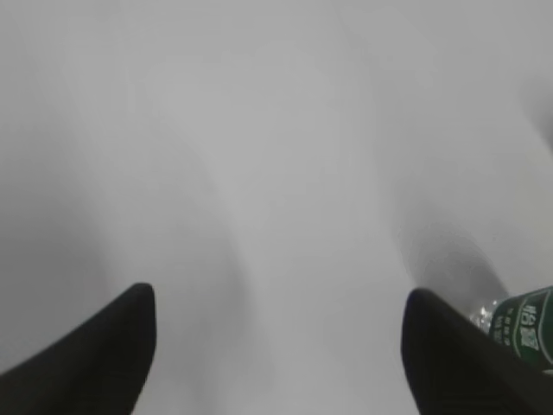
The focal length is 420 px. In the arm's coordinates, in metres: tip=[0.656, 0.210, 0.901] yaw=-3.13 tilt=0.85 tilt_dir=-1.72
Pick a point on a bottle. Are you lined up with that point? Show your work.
Bottle: pixel (527, 327)
Where the gripper would land if lowered vertically: (240, 353)
Error right in the image ≈ 0.145 m
Error up in the image ≈ 0.012 m
Image right, in the arm's axes = (cos(yaw), sin(yaw)) = (cos(-3.13), sin(-3.13)) = (-1.000, -0.012)
Image up, in the arm's axes = (-sin(yaw), cos(yaw)) = (0.012, -1.000)
Move = error right × image right + error up × image up = 0.145 × (-1.000, -0.012) + 0.012 × (0.012, -1.000) = (-0.145, -0.014) m
Target = tip + move = (0.656, 0.210) + (-0.145, -0.014) = (0.511, 0.196) m
Distance to move = √((-0.145)² + (-0.014)²) = 0.146 m
Lined up (within 0.02 m)? 0.146 ≥ 0.02, so no
